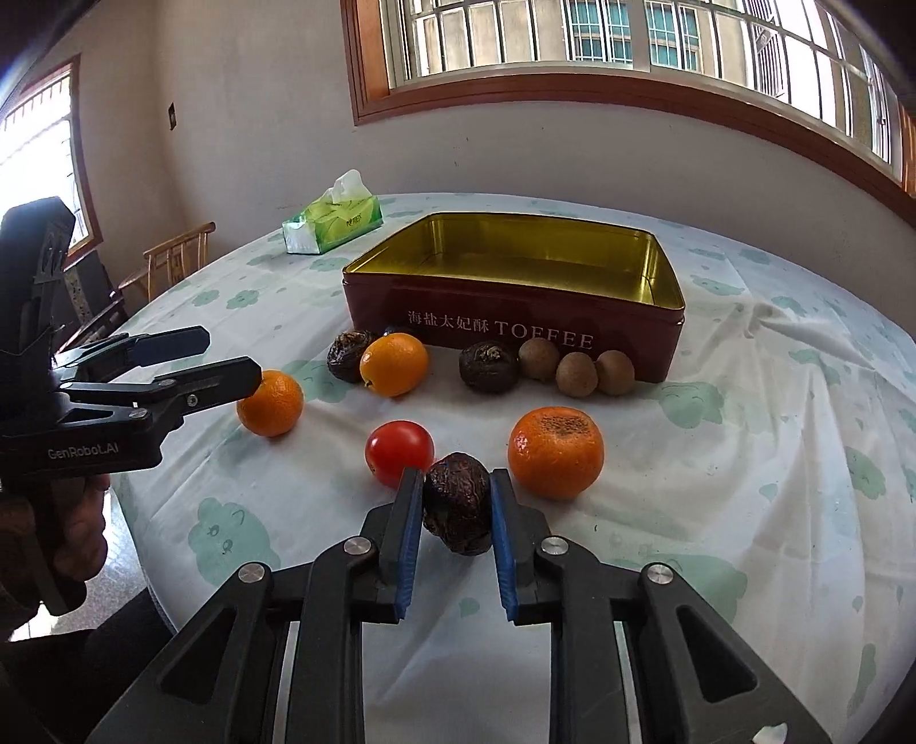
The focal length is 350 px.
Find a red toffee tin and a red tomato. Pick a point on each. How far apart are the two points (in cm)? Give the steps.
Red toffee tin: at (516, 321), depth ≈ 20.9 cm
Red tomato: at (399, 445), depth ≈ 14.9 cm
Difference in the image plane ≈ 8.9 cm
Depth difference = 20.9 − 14.9 = 6.0 cm
Straight-line distance = √(difference in the image plane² + depth difference²) = √(8.9² + 6.0²) = 10.7 cm
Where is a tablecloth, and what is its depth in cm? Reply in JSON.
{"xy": [745, 458], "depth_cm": 14.4}
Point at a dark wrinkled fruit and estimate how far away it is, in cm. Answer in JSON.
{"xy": [458, 502], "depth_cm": 10.8}
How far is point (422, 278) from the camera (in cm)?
21.5
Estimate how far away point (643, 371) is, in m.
0.195
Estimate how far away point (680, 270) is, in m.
0.332
